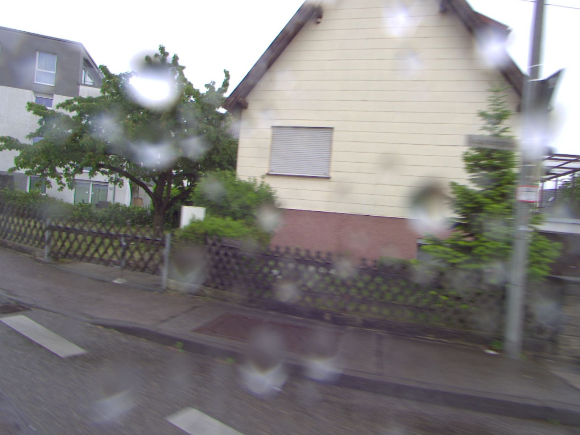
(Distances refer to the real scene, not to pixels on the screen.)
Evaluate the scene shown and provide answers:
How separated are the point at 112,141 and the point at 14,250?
3829mm

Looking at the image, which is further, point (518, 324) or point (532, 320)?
point (532, 320)

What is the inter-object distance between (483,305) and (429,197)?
12.4 feet

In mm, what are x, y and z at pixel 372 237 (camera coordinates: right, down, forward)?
(2113, 492, 9094)

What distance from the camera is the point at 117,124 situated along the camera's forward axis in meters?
11.2

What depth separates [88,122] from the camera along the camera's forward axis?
11.1m

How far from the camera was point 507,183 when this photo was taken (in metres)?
5.67

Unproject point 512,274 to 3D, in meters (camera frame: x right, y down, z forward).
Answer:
(2.94, 0.73, 4.60)

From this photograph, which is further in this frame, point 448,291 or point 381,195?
point 381,195

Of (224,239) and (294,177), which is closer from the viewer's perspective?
(224,239)

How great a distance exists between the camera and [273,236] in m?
8.06

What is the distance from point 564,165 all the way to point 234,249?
12179 mm

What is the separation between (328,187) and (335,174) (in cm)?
37

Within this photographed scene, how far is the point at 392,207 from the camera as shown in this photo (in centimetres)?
901

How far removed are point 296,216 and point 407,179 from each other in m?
3.01

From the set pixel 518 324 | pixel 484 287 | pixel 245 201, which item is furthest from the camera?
pixel 245 201

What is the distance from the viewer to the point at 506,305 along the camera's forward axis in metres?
4.75

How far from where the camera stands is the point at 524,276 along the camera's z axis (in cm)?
446

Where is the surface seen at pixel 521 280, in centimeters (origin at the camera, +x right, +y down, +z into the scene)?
(296, 77, 446)

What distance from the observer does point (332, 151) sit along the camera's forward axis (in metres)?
9.44

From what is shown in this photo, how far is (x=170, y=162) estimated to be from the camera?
12.1 metres

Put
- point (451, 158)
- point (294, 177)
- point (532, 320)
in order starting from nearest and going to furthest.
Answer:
point (532, 320) → point (451, 158) → point (294, 177)

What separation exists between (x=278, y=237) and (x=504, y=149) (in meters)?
6.16
